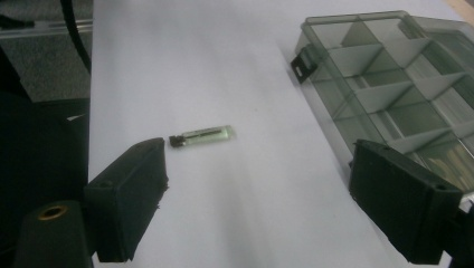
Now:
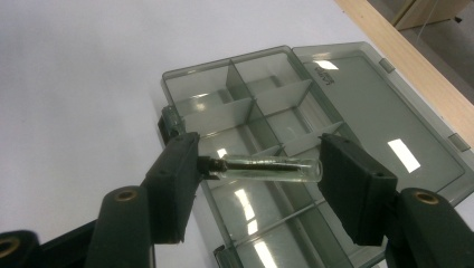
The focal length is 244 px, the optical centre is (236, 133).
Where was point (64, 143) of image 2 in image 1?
[215, 69]
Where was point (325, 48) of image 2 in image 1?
[433, 22]
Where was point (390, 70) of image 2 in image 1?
out of view
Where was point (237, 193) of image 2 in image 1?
hidden
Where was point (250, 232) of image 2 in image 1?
hidden
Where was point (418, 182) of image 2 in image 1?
out of view
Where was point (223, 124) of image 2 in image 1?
[346, 70]
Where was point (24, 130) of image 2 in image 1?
[183, 56]
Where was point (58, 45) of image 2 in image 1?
out of view
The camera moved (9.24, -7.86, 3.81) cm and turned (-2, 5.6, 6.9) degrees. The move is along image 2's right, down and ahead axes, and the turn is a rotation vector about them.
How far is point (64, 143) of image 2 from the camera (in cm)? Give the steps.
Match in image 1: (215, 69)
Lens distortion: small
Without the rotation = (215, 69) rotated by (2, -5.6, -6.9) degrees = (182, 63)
Parallax in x = 182 − 64 = 118 px
Pixels from centre = 182 − 236 = -54 px
Depth = (focal length × move right − pixels from centre × move ahead) / parallax = (244 × 9.24 − (-54) × 3.81) / 118 = (2254.56 − (-205.74)) / 118 = 2460.3 / 118 = 20.9 cm
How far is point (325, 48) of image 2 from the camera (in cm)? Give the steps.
Match in image 1: (433, 22)
Lens distortion: small
Without the rotation = (433, 22) rotated by (2, -5.6, -6.9) degrees = (385, -1)
Parallax in x = 385 − 325 = 60 px
Pixels from centre = 385 − 236 = 149 px
Depth = (focal length × move right − pixels from centre × move ahead) / parallax = (244 × 9.24 − 149 × 3.81) / 60 = (2254.56 − 567.69) / 60 = 1686.87 / 60 = 28.1 cm
